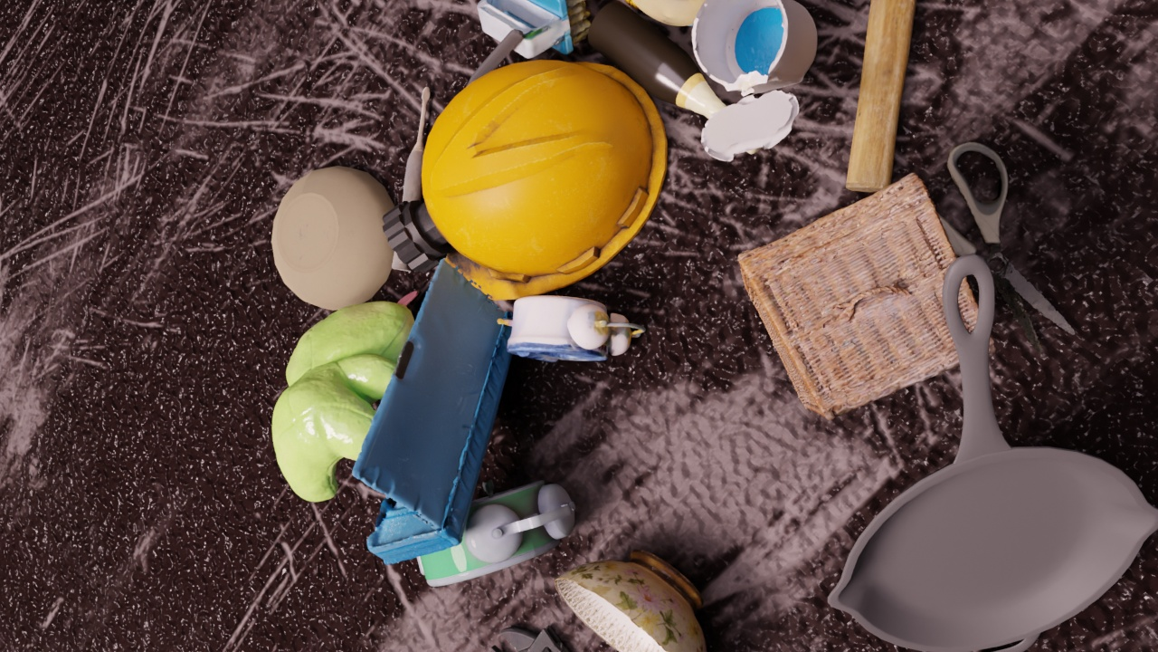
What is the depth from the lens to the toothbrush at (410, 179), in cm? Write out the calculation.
Edge pixels: (426, 86), (400, 271)
Actual size across the line of sight ≈ 18.7 cm
Size in pixels = √((426 - 400)² + (271 - 86)²) = 187 px
Focal length ≈ 830 px
Distance from the camera = focal length · actual size / size in pixels = 830 · 18.7 / 187 = 83.0 cm
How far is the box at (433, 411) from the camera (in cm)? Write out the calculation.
Edge pixels: (477, 289), (386, 562)
Actual size across the line of sight ≈ 24.0 cm
Size in pixels = √((477 - 386)² + (562 - 289)²) = 288 px
Distance from the camera = focal length · actual size / size in pixels = 830 · 24.0 / 288 = 69.2 cm
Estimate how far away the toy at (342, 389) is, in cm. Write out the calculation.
Edge pixels: (382, 300), (298, 496)
Actual size across the line of sight ≈ 19.9 cm
Size in pixels = √((382 - 298)² + (496 - 300)²) = 213 px
Distance from the camera = focal length · actual size / size in pixels = 830 · 19.9 / 213 = 77.5 cm
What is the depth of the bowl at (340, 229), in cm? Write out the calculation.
Edge pixels: (334, 166), (334, 310)
Actual size across the line of sight ≈ 14.9 cm
Size in pixels = 310 - 166 = 144 px
Distance from the camera = focal length · actual size / size in pixels = 830 · 14.9 / 144 = 85.9 cm
